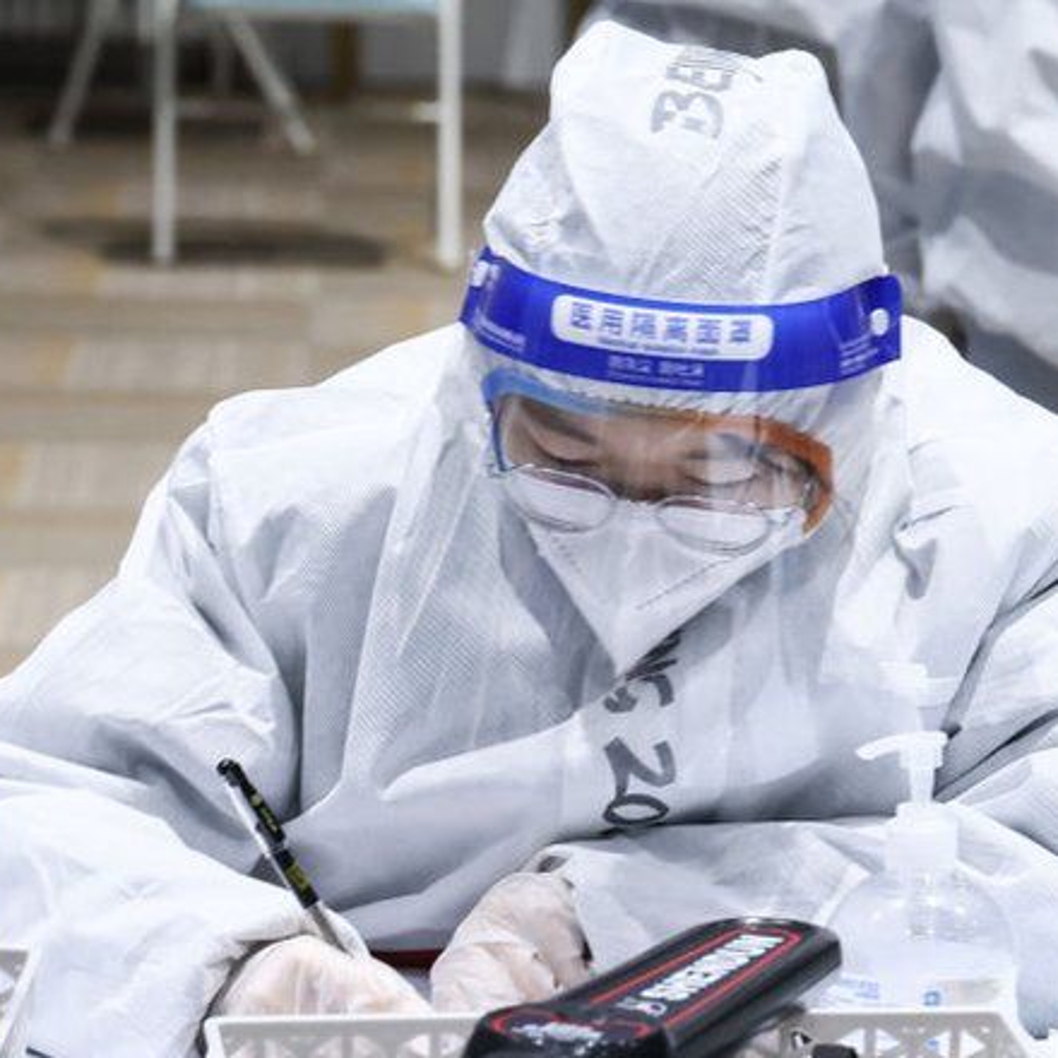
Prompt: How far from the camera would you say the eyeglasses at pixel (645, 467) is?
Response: 2.30 meters

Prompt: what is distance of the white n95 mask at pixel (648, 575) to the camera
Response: 2.33 meters

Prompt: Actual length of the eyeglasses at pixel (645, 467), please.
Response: 0.15 meters

